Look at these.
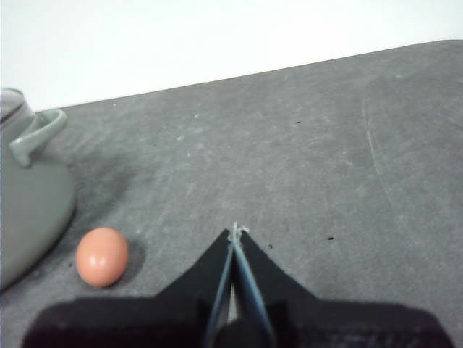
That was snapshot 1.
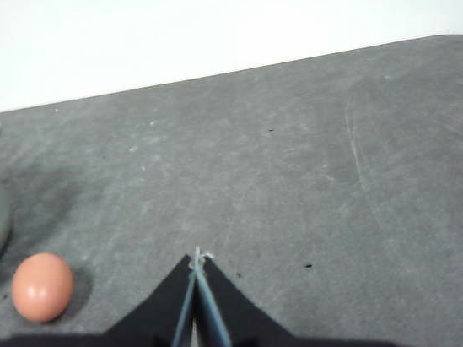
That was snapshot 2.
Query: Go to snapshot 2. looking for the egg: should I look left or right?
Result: Left
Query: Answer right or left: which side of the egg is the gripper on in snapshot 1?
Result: Right
